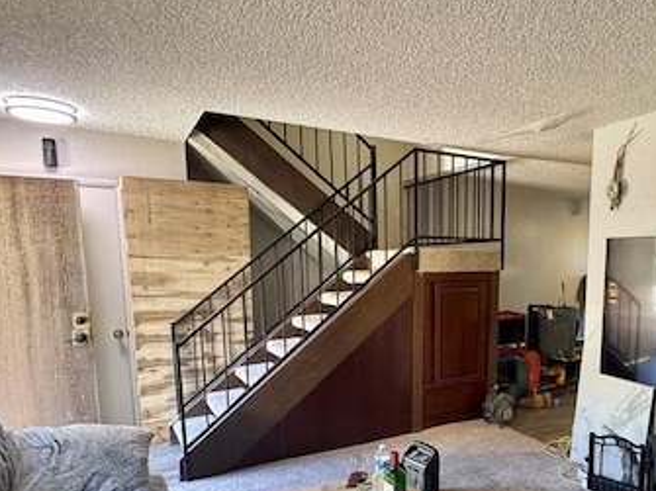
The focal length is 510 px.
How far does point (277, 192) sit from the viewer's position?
497cm

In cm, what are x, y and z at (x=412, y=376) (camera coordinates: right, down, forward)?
(72, 111, 410)

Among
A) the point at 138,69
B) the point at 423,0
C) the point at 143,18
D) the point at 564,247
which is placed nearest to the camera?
the point at 423,0

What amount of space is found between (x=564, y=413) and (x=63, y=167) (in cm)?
465

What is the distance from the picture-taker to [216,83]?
302 centimetres

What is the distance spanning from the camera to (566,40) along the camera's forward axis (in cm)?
212

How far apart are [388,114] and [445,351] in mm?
2011

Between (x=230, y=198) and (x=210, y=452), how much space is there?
2035 mm

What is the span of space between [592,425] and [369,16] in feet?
9.47

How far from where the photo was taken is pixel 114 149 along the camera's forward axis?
4.40 meters

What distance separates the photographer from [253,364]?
4.27m

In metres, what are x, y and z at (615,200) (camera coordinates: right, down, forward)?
(1.91, -0.30, 3.15)

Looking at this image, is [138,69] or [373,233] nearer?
[138,69]

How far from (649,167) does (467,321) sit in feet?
6.38

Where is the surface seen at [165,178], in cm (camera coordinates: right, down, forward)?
(-119, -46, 444)

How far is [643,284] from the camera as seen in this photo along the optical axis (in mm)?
2584

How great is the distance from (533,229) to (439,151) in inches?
104

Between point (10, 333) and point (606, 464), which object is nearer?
point (606, 464)

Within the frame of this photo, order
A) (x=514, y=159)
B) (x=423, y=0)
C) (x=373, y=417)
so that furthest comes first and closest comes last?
(x=514, y=159) → (x=373, y=417) → (x=423, y=0)

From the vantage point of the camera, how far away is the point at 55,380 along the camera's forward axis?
408 centimetres

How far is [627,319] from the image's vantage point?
2.67 m

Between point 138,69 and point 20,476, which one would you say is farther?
point 138,69

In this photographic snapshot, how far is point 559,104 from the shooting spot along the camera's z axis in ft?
9.55
